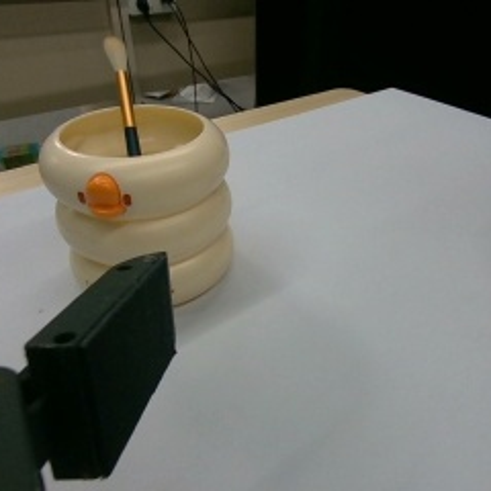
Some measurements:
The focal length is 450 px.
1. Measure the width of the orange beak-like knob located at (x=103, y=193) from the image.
2.1cm
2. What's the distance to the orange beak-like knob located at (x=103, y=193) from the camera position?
21.1cm
